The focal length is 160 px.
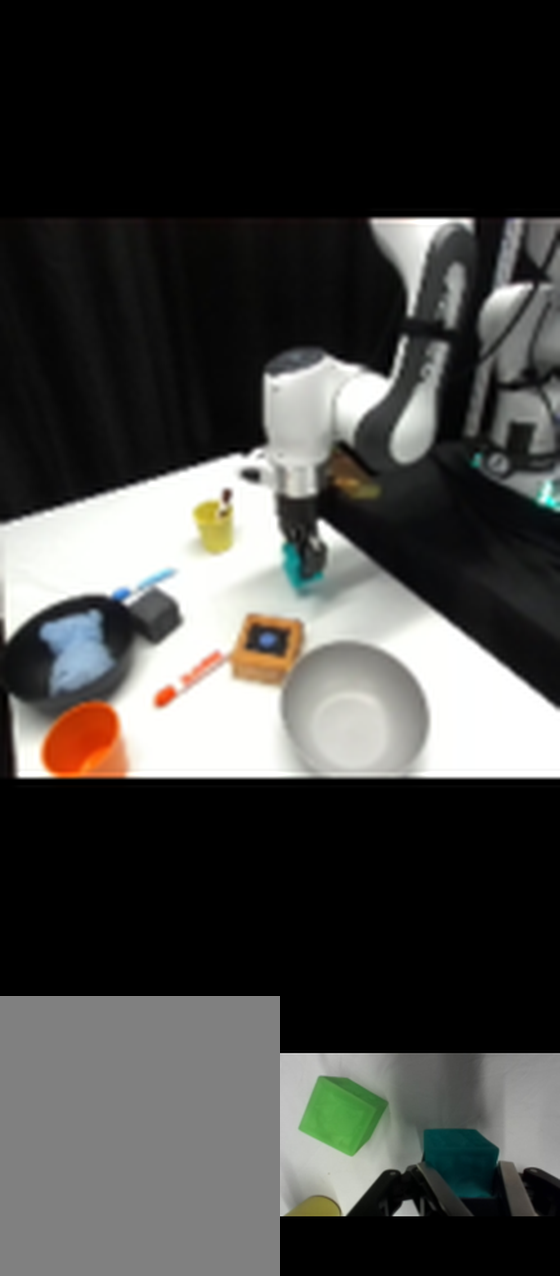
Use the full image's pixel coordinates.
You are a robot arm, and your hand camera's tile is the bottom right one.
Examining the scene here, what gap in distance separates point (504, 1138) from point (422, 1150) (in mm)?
105

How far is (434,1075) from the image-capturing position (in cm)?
17.8

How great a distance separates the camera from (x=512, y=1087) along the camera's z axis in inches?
7.04

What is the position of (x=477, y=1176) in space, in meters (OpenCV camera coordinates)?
(0.042, 0.030, 0.114)

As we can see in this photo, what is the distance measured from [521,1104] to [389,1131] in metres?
0.161

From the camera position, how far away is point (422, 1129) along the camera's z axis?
0.195 metres

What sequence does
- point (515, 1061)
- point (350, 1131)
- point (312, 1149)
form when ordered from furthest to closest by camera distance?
point (312, 1149)
point (515, 1061)
point (350, 1131)

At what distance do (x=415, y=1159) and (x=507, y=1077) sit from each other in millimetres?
147

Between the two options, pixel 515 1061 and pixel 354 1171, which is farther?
pixel 354 1171

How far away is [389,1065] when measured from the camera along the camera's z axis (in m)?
0.176

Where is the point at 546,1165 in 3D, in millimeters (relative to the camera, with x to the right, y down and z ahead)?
(164, 38, 203)

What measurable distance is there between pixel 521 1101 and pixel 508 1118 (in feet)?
0.076

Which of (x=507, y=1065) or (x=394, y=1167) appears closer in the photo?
(x=507, y=1065)

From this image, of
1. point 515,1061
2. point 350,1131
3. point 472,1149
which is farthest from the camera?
point 515,1061

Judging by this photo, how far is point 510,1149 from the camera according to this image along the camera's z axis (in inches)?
7.84

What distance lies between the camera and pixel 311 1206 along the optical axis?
0.670 ft

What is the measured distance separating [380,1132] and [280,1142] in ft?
0.438

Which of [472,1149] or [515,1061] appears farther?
[515,1061]

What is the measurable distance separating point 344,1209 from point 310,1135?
0.462ft

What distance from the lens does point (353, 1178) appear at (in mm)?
218

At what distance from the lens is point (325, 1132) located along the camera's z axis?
14.6 centimetres

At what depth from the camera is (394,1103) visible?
187 mm

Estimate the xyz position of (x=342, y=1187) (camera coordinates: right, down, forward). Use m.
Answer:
(-0.109, 0.073, 0.223)
